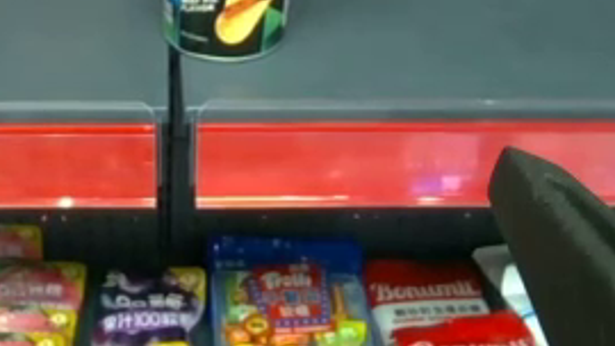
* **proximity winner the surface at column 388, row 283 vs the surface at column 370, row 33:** The surface at column 370, row 33.
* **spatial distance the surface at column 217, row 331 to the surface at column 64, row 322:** 144 mm.
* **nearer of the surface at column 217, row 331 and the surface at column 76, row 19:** The surface at column 76, row 19.
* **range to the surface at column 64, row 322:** 676 mm.
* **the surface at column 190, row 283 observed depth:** 743 mm.
